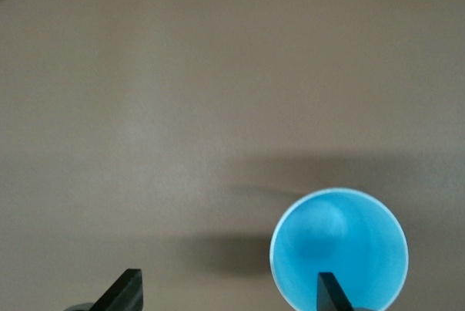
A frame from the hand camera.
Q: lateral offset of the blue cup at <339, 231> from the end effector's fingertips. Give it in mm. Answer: 85 mm to the right.
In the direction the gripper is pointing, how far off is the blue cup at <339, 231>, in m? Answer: 0.081 m.
